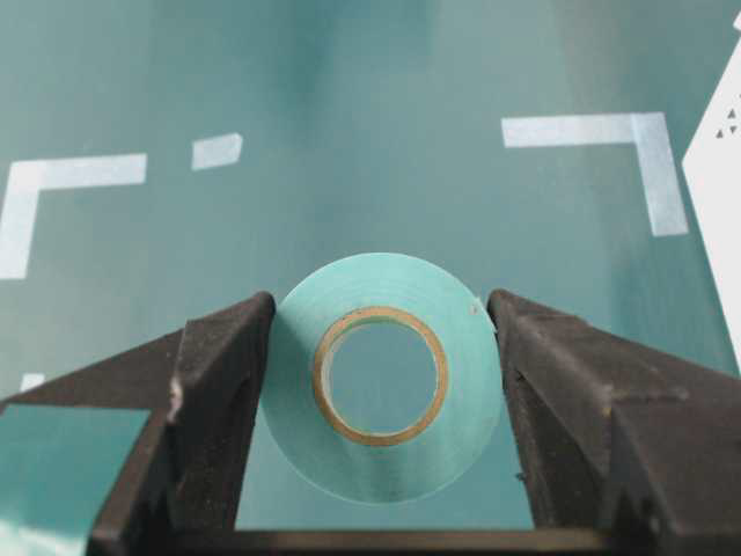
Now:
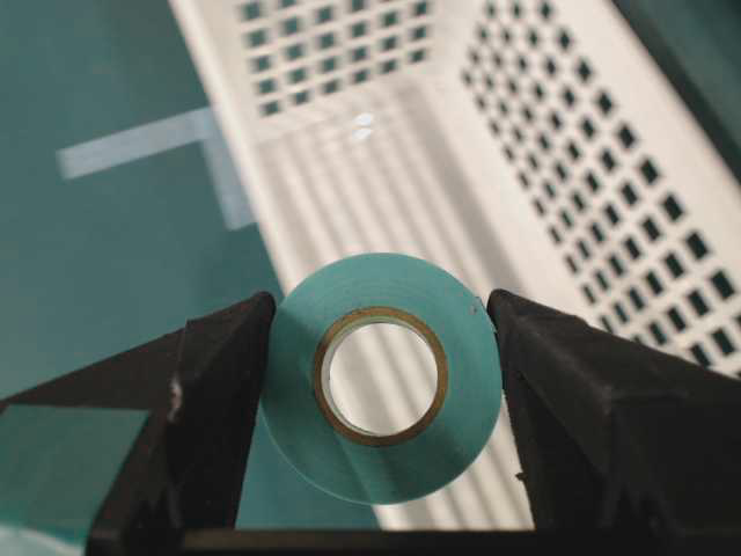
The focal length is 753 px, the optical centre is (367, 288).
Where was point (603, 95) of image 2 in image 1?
out of view
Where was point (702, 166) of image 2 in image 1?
out of view
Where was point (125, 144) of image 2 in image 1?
[562, 128]
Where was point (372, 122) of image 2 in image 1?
out of view
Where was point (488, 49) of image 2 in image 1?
out of view
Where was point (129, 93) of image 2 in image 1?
[572, 81]
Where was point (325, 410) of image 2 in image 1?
moved
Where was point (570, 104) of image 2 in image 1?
out of view
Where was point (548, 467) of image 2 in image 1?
on the gripper
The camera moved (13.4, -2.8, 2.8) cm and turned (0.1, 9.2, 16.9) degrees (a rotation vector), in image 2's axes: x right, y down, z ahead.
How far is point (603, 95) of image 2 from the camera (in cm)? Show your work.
Match in image 1: out of view, so can't triangulate
Estimated depth ≈ 28.0 cm
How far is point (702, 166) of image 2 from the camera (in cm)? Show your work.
Match in image 1: out of view, so can't triangulate
Estimated depth ≈ 23.7 cm
